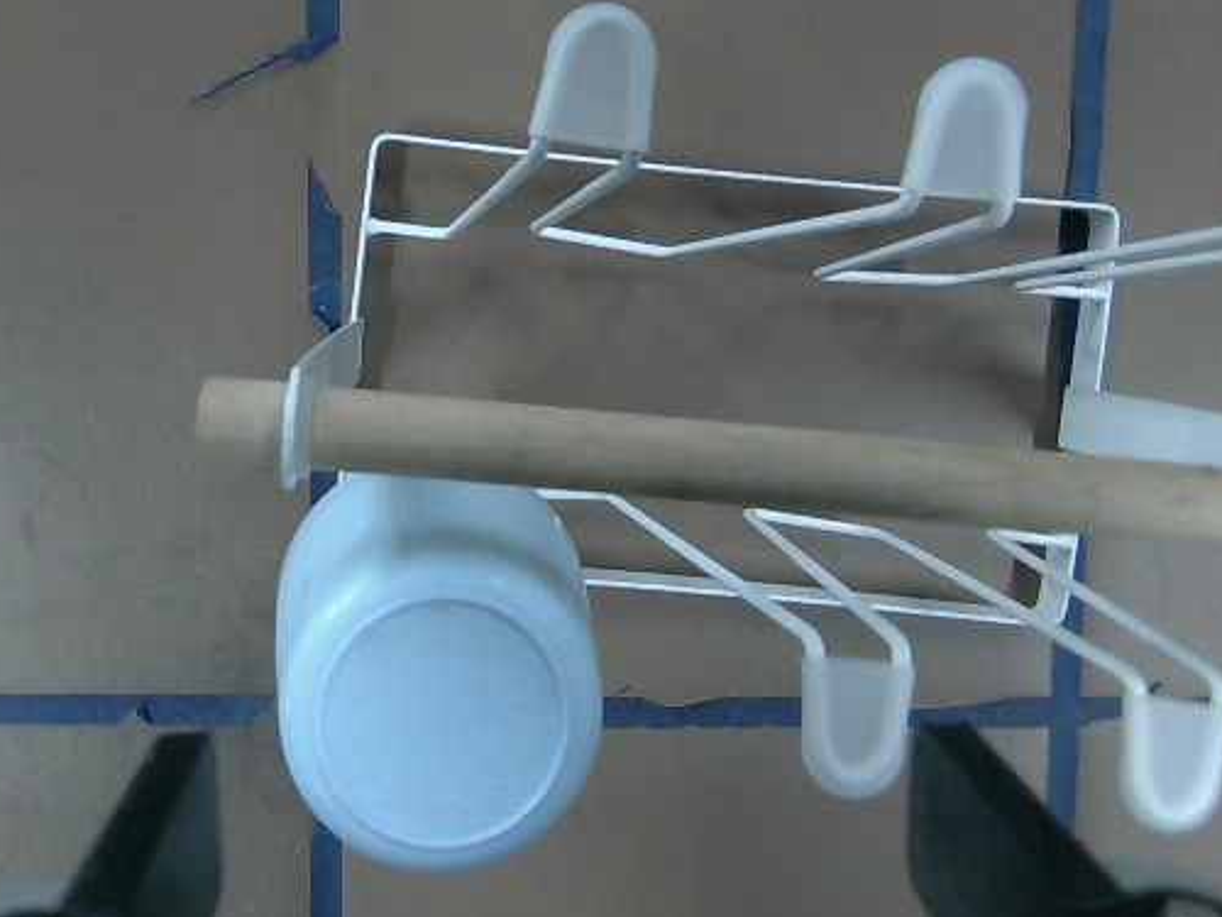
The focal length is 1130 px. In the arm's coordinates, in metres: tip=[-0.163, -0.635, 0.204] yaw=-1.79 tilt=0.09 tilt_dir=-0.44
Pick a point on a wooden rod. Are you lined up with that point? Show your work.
Wooden rod: at (788, 468)
Going straight down, the gripper lands at: (540, 681)
Gap right in the picture ≈ 0.039 m
Gap up in the picture ≈ 0.038 m
Picture right, in the arm's axes = (cos(yaw), sin(yaw)) = (cos(-1.79), sin(-1.79)) = (-0.217, -0.976)
Picture up, in the arm's axes = (-sin(yaw), cos(yaw)) = (0.976, -0.217)
Move = gap right × picture right + gap up × picture up = 0.039 × (-0.217, -0.976) + 0.038 × (0.976, -0.217) = (0.029, -0.046) m
Target = tip + move = (-0.163, -0.635) + (0.029, -0.046) = (-0.134, -0.681) m
Distance to move = √(0.029² + (-0.046)²) = 0.054 m
Lined up (within 0.02 m)? 0.054 ≥ 0.02, so no
